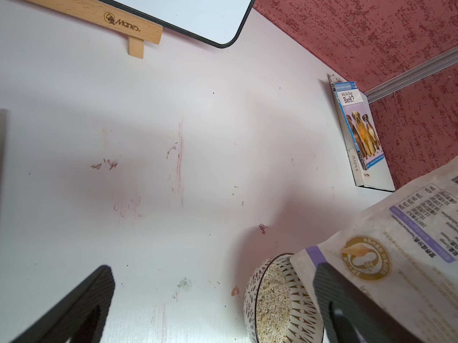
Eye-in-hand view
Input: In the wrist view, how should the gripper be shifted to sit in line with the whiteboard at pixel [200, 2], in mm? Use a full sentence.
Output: To line the gripper up with the whiteboard at pixel [200, 2], it should move 17 millimeters to the left and 129 millimeters up.
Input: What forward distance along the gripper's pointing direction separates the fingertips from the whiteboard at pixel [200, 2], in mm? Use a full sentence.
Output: In the gripper's forward direction, the gap from the tips to the whiteboard at pixel [200, 2] measures 250 millimeters.
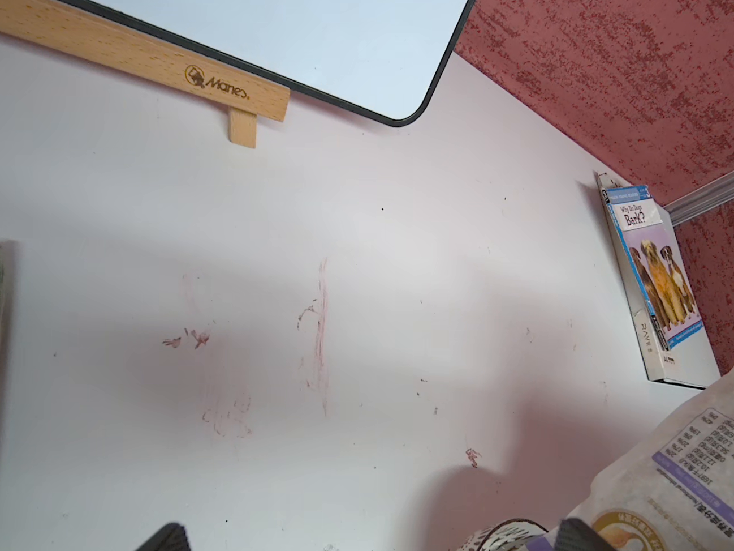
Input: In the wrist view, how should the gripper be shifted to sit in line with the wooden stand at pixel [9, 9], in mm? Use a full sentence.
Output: To line the gripper up with the wooden stand, it should move 174 millimeters to the left and 131 millimeters up.
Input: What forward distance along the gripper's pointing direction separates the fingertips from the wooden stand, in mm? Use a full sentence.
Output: In the gripper's forward direction, the gap from the tips to the wooden stand measures 163 millimeters.
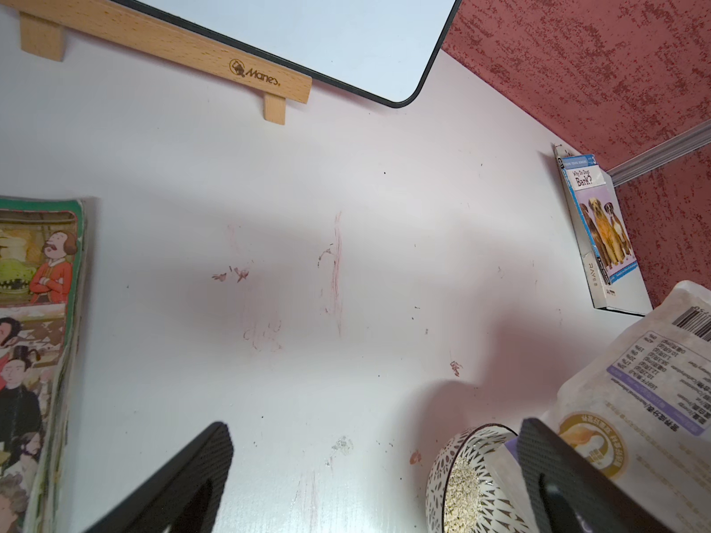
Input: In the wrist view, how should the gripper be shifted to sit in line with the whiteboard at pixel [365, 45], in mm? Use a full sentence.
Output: To line the gripper up with the whiteboard at pixel [365, 45], it should move 9 millimeters to the left and 130 millimeters up.
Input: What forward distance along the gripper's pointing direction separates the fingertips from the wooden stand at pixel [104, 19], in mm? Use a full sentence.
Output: In the gripper's forward direction, the gap from the tips to the wooden stand measures 167 millimeters.
